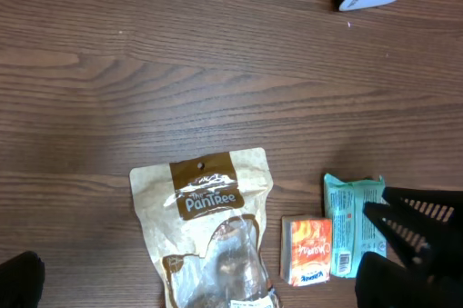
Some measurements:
If this image were projected onto a thin translucent screen, which side of the beige PanTree pouch would the packet at (306, 231) seem to be on, left or right, to someone standing beside the projector? -> right
Which way should I push the packet at (306, 231) to get it farther from the beige PanTree pouch: right or left, from the camera's view? -> right
